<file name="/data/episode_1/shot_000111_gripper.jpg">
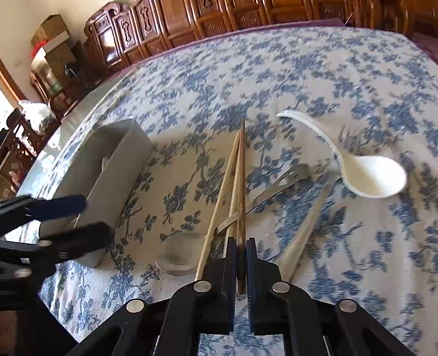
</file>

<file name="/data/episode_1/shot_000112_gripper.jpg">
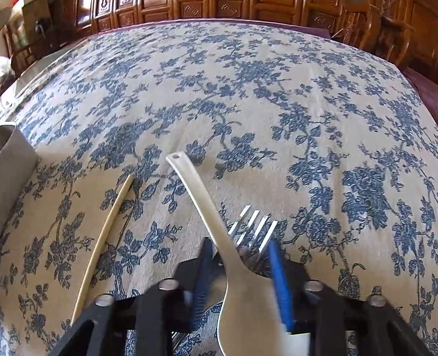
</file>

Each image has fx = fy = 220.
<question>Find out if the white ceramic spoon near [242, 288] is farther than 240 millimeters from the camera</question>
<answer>No</answer>
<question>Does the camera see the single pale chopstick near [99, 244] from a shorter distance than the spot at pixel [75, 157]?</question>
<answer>Yes</answer>
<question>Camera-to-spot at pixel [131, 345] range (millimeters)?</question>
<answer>93</answer>
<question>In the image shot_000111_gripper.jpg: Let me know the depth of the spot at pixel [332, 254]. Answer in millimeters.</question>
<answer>141</answer>
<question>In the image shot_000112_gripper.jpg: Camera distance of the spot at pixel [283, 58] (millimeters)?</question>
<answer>298</answer>
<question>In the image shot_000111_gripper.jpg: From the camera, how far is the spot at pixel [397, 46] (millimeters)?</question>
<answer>305</answer>
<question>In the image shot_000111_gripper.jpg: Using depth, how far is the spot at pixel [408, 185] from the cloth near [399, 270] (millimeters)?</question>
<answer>85</answer>
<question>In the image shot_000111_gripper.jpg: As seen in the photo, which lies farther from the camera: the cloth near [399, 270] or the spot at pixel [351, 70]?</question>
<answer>spot at pixel [351, 70]</answer>
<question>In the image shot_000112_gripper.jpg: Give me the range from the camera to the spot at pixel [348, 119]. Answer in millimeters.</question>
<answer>203</answer>
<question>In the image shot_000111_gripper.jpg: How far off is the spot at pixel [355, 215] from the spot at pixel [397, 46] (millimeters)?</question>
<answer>494</answer>
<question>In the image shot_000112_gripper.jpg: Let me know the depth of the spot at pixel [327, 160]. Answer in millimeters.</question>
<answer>166</answer>
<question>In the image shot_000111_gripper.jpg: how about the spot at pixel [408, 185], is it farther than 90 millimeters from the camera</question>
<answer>Yes</answer>
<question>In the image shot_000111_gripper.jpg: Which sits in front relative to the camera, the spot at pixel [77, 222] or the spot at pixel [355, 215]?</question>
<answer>spot at pixel [355, 215]</answer>
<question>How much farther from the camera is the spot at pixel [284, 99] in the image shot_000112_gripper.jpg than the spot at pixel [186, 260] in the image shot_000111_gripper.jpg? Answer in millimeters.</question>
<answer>39</answer>
